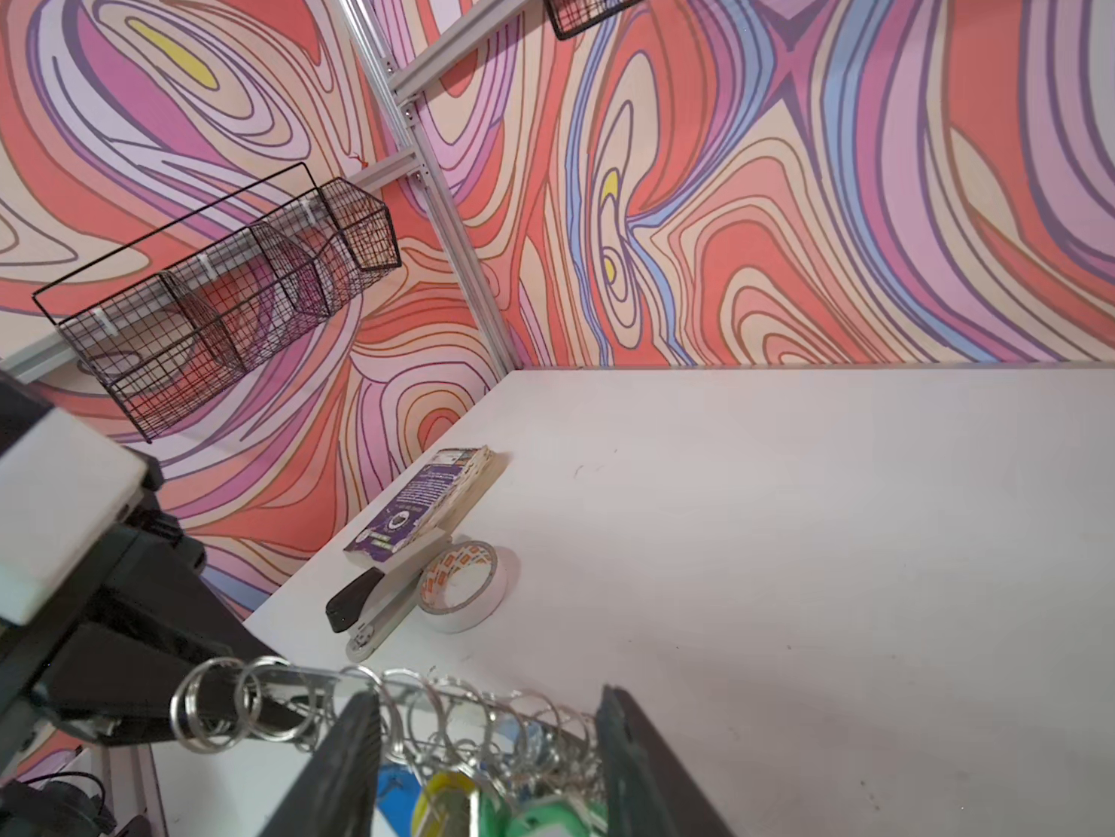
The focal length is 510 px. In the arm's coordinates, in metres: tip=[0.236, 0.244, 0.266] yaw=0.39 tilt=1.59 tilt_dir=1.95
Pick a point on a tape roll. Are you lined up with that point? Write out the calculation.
Tape roll: pixel (461, 586)
Where the gripper would land if it went straight down: below the picture
Error right in the picture ≈ -0.124 m
Error up in the picture ≈ 0.329 m
Picture right, in the arm's axes = (cos(yaw), sin(yaw)) = (cos(0.39), sin(0.39)) = (0.925, 0.380)
Picture up, in the arm's axes = (-sin(yaw), cos(yaw)) = (-0.380, 0.925)
Move = error right × picture right + error up × picture up = -0.124 × (0.925, 0.380) + 0.329 × (-0.380, 0.925) = (-0.240, 0.257) m
Target = tip + move = (0.236, 0.244) + (-0.240, 0.257) = (-0.004, 0.501) m
Distance to move = √((-0.240)² + 0.257²) = 0.352 m
Lined up (within 0.02 m)? 0.352 ≥ 0.02, so no
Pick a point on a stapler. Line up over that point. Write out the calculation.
Stapler: pixel (370, 605)
Where the gripper would land if it went straight down: below the picture
Error right in the picture ≈ -0.212 m
Error up in the picture ≈ 0.321 m
Picture right, in the arm's axes = (cos(yaw), sin(yaw)) = (cos(0.39), sin(0.39)) = (0.925, 0.380)
Picture up, in the arm's axes = (-sin(yaw), cos(yaw)) = (-0.380, 0.925)
Move = error right × picture right + error up × picture up = -0.212 × (0.925, 0.380) + 0.321 × (-0.380, 0.925) = (-0.318, 0.216) m
Target = tip + move = (0.236, 0.244) + (-0.318, 0.216) = (-0.082, 0.460) m
Distance to move = √((-0.318)² + 0.216²) = 0.384 m
Lined up already (within 0.02 m)? 0.384 ≥ 0.02, so no
